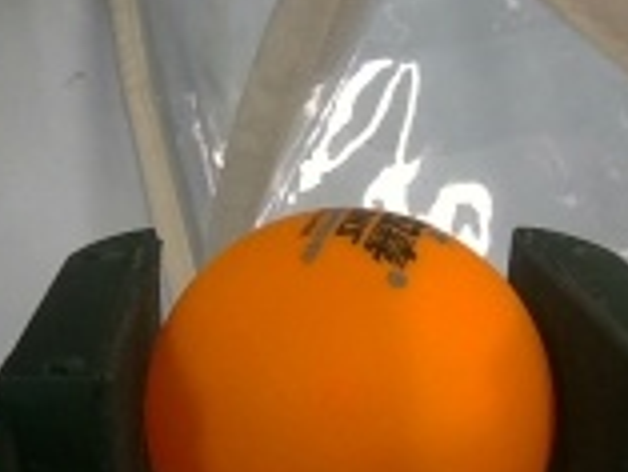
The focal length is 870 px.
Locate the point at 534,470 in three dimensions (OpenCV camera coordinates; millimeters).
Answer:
(23, 24, 88)

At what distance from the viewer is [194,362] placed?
0.088 metres

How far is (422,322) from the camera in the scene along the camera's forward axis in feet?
0.282

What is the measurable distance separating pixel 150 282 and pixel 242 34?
0.248m

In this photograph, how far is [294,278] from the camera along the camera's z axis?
0.295ft

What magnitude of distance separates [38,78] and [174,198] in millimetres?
74

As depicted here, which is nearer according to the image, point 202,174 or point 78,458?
point 78,458

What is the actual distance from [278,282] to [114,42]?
262 mm

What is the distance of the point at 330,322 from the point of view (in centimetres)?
8.6

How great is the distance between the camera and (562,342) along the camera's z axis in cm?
9.4

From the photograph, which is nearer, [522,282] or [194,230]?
[522,282]

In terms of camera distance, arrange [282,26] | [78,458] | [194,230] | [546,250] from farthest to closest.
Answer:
[194,230] → [282,26] → [546,250] → [78,458]

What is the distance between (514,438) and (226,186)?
10.8 centimetres

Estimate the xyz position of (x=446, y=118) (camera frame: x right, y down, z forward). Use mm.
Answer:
(47, -42, 323)

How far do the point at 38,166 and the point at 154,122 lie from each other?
45 mm

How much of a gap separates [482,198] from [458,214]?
10 mm

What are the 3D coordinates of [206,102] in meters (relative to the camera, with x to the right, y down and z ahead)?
(-0.040, -0.049, 0.328)

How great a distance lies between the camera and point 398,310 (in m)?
0.086

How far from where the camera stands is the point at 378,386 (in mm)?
82

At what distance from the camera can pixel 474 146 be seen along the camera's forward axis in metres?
0.319

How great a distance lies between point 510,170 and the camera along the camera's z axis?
31.6cm

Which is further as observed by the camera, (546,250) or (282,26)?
(282,26)

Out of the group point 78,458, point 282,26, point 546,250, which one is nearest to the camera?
point 78,458
